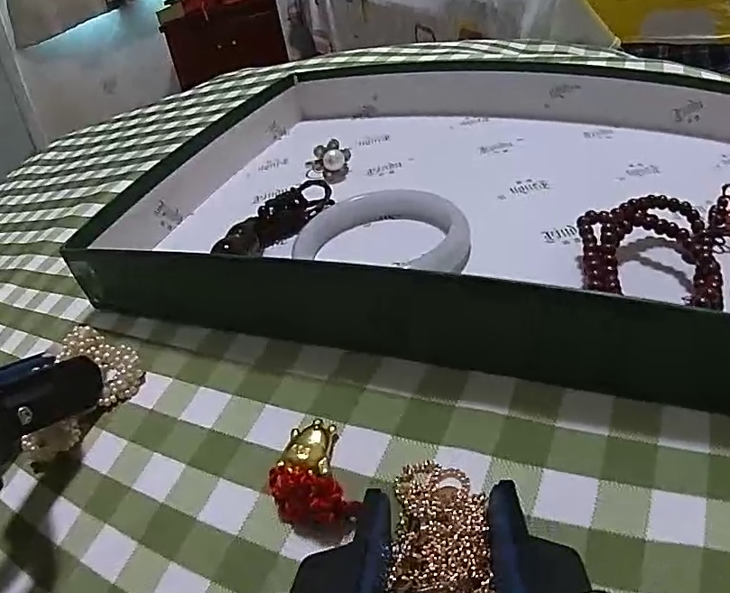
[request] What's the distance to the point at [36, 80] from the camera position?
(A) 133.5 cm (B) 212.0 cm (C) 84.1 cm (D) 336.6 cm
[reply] B
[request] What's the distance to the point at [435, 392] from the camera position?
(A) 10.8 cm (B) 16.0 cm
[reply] B
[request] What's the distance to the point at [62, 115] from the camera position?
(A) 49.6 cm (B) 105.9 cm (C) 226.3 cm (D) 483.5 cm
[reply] C
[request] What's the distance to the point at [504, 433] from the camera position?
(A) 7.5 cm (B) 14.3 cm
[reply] B
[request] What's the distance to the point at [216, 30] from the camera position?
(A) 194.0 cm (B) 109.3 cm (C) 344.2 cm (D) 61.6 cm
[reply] A
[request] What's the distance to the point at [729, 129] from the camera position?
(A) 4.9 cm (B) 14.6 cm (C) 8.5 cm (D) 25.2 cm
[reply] D
